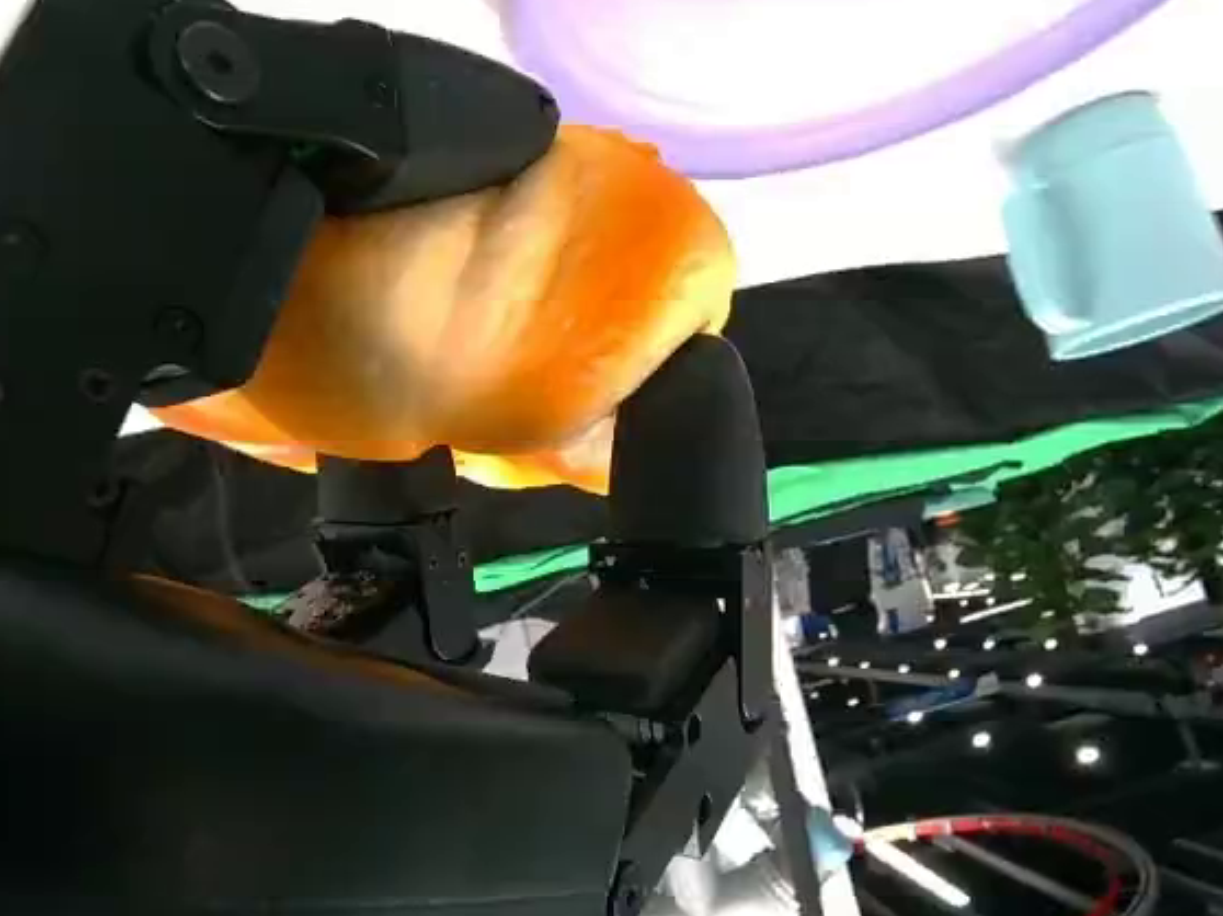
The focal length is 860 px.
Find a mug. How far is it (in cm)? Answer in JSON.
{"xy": [1118, 253], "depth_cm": 35.4}
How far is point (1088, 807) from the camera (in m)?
4.831
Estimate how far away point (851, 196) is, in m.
0.397
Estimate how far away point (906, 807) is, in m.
5.378
